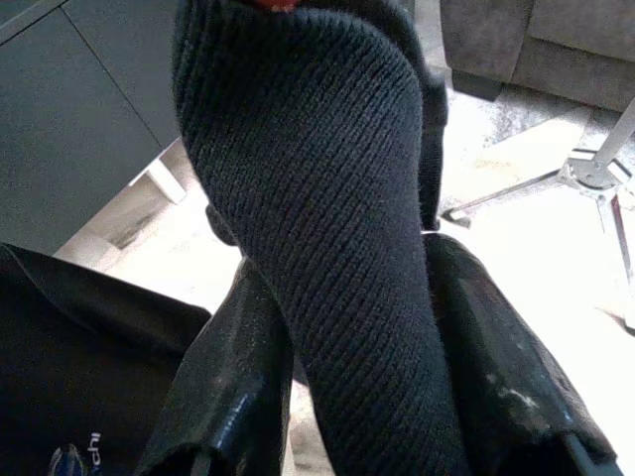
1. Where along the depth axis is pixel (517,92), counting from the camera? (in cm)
roughly 104.7cm
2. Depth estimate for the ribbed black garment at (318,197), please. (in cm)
roughly 5.7cm
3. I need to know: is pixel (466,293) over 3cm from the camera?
yes
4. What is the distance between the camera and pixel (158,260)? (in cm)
roughly 95.4cm
